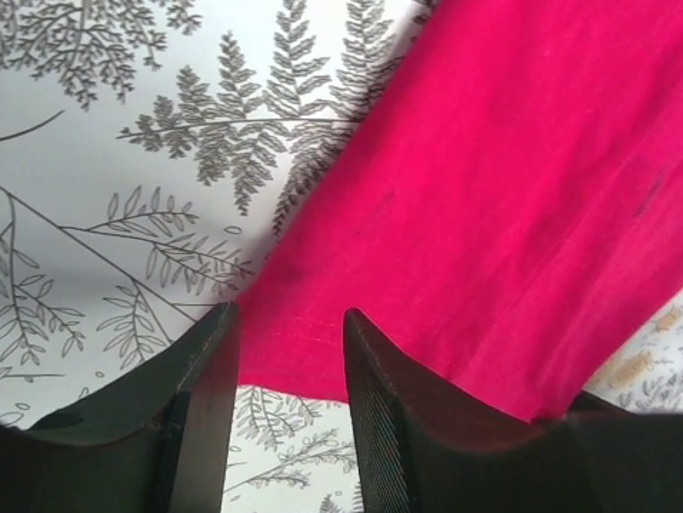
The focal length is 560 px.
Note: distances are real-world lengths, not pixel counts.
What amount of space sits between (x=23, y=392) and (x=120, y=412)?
96 millimetres

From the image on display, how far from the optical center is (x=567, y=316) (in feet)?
0.816

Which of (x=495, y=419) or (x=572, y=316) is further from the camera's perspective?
(x=572, y=316)

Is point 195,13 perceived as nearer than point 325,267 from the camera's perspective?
Yes

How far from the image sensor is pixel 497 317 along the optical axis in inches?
8.69

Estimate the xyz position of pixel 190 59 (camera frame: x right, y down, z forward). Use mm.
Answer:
(-33, -44, 121)

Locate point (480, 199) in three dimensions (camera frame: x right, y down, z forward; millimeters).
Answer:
(45, -19, 186)

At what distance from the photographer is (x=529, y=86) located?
168 mm

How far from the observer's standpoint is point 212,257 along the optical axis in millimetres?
155

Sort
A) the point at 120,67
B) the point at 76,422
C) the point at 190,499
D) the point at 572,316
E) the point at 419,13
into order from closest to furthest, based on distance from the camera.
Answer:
1. the point at 76,422
2. the point at 190,499
3. the point at 120,67
4. the point at 419,13
5. the point at 572,316

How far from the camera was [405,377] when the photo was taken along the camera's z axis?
96 millimetres

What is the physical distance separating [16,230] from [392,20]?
0.104 metres

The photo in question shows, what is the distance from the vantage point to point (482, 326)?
21.9 cm

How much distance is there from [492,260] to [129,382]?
145 millimetres

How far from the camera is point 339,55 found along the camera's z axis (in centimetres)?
13.8

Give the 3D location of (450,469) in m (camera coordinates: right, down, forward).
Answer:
(0.010, 0.019, 0.052)

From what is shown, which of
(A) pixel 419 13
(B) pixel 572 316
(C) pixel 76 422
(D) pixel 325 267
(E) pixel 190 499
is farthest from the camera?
(B) pixel 572 316

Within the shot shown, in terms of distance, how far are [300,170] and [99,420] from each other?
0.311 ft

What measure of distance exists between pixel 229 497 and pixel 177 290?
115 mm

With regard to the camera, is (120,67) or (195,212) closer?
(120,67)

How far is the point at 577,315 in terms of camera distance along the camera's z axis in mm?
250

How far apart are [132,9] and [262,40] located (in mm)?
30

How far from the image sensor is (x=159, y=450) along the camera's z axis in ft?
0.225
